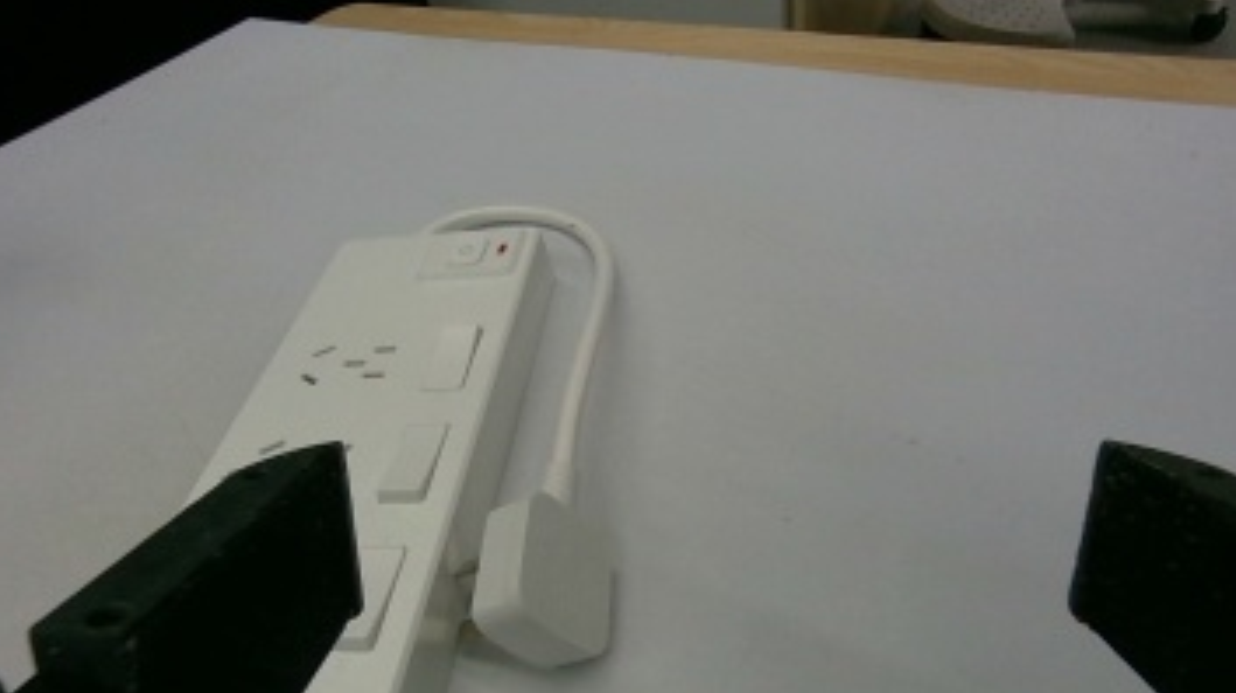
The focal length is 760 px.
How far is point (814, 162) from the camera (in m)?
0.348
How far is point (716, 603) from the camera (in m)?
0.201
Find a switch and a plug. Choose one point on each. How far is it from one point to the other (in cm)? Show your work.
Switch: pixel (418, 442), depth ≈ 22.4 cm
Plug: pixel (544, 582), depth ≈ 18.2 cm
Difference across the image ≈ 5.3 cm
Depth difference = 22.4 - 18.2 = 4.2 cm
Distance = √(difference across the image² + depth difference²) = √(5.3² + 4.2²) = 6.8 cm
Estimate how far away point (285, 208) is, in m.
0.392
